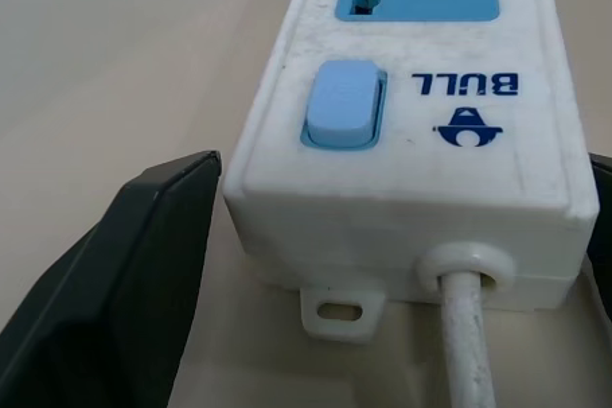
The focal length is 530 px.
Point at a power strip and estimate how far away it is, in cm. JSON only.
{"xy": [410, 152], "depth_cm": 8.1}
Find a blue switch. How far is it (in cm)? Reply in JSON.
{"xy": [345, 104], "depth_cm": 8.5}
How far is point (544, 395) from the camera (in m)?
0.090
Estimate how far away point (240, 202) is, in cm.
8.1
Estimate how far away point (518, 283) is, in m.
0.087
